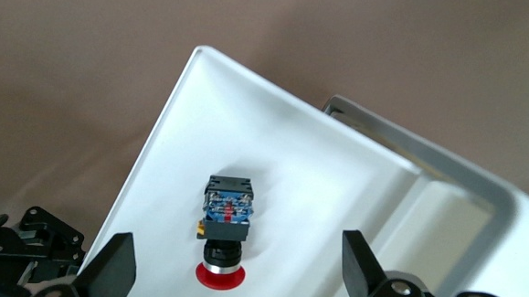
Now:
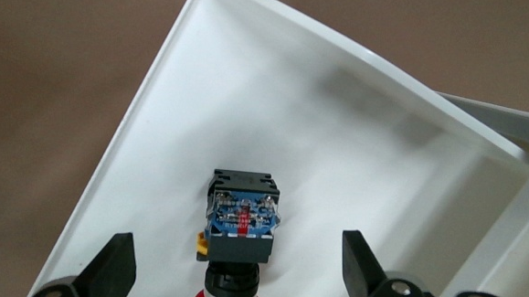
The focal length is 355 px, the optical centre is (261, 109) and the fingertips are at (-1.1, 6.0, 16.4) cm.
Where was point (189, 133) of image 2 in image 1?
[192, 151]
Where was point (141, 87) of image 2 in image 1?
[157, 121]
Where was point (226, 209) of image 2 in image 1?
[216, 203]
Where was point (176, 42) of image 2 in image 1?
[181, 88]
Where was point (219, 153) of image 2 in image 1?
[213, 163]
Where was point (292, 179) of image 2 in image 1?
[267, 182]
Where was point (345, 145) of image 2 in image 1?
[304, 159]
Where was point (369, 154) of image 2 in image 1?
[322, 165]
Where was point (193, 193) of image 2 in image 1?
[195, 192]
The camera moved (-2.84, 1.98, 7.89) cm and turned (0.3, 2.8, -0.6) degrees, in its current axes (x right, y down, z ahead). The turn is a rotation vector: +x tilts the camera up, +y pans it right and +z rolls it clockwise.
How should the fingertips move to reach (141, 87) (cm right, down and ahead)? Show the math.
Same point in image 1: (157, 121)
Lens distortion: small
Without the rotation = (157, 121) rotated by (-0.3, -2.8, 0.6) degrees = (138, 122)
Parallax in y = 122 - 87 = 35 px
Pixels from centre = 122 - 109 = 13 px
Depth = (focal length * move down - pixels from centre * move ahead) / parallax = (355 * 1.98 - 13 * 7.89) / 35 = (702.9 - 102.57) / 35 = 600.33 / 35 = 17.2 cm
Right of the camera = (x - centre x) * depth / focal length = (141 - 261) * 17.2 / 355 = -5.8 cm
Down from the camera = (y - centre y) * depth / focal length = (87 - 109) * 17.2 / 355 = -1.1 cm
Offset = (right, down, depth) - fingertips = (-5.8, -1.1, 17.2) - (-1.1, 6.0, 16.4) = (-4.7, -7.1, 0.8) cm
Would closing now pinch that exact spot? no
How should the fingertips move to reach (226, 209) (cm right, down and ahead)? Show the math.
Same point in image 1: (216, 203)
Lens distortion: small
Without the rotation = (216, 203) rotated by (-0.3, -2.8, 0.6) degrees = (197, 205)
Parallax in x = 197 - 226 = -29 px
Pixels from centre = 197 - 261 = -64 px
Depth = (focal length * move right - pixels from centre * move ahead) / parallax = (355 * (-2.84) - (-64) * 7.89) / (-29) = (-1008.2 - (-504.96)) / (-29) = -503.24 / (-29) = 17.4 cm
Right of the camera = (x - centre x) * depth / focal length = (226 - 261) * 17.4 / 355 = -1.7 cm
Down from the camera = (y - centre y) * depth / focal length = (209 - 109) * 17.4 / 355 = 4.9 cm
Offset = (right, down, depth) - fingertips = (-1.7, 4.9, 17.4) - (-1.1, 6.0, 16.4) = (-0.6, -1.1, 1.0) cm
Would closing now pinch that exact spot? maybe
